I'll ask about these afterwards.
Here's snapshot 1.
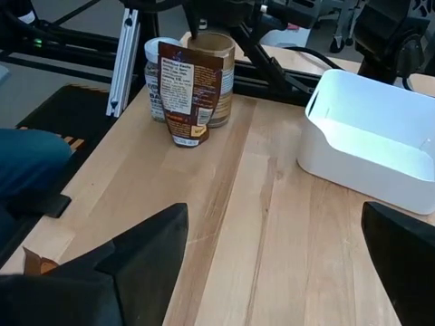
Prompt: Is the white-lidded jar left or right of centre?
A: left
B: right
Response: A: left

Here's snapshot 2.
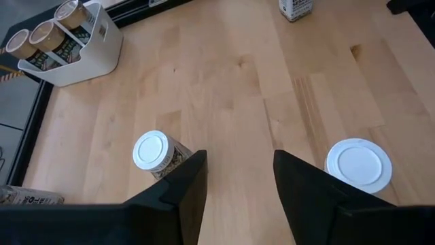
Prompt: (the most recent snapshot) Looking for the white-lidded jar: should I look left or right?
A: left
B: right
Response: B: right

